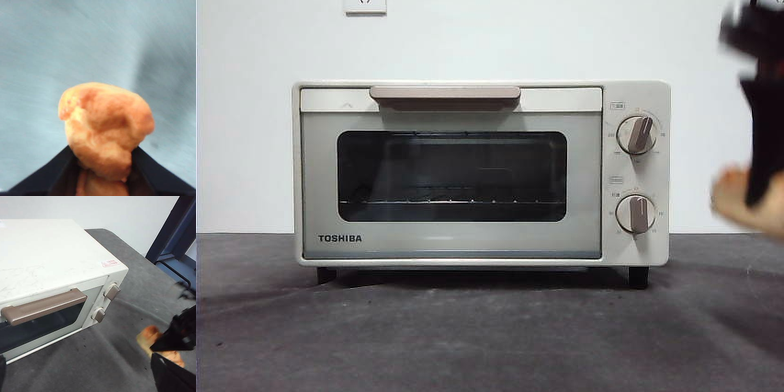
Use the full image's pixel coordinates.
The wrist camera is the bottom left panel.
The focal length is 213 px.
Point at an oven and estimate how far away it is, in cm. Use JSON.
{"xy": [10, 266], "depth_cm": 32.1}
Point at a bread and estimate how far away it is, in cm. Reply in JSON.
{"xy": [148, 337], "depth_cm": 45.0}
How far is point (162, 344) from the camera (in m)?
0.421
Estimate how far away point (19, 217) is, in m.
0.761
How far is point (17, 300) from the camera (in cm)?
28.5
